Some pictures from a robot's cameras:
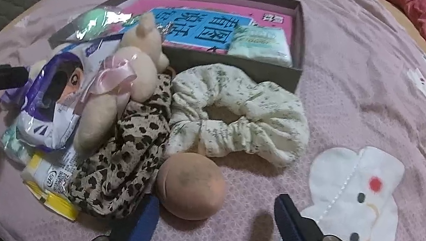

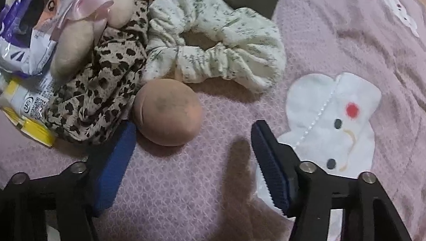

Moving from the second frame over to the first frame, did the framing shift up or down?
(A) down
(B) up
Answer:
B
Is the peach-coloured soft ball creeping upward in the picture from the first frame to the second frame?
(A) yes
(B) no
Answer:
A
